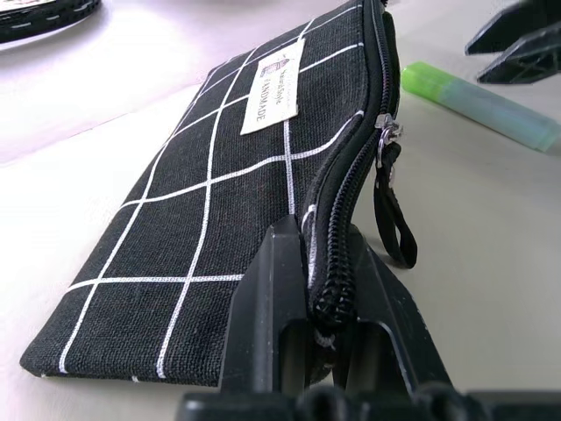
I need the depth offset of the point at (77, 22) relative to the point at (166, 259), please. Use a full sentence.
Subtracting the depth of the point at (166, 259) from that of the point at (77, 22) gives 22.4 cm.
Which one is farther, camera-wise: the point at (386, 13) or the point at (371, 132)? Use a full sentence.
Given the point at (386, 13) and the point at (371, 132), the farther one from the lens is the point at (386, 13).
In this picture, how far from the camera is the point at (94, 44)? Use a full sentence.
The photo places the point at (94, 44) at a depth of 32.1 cm.
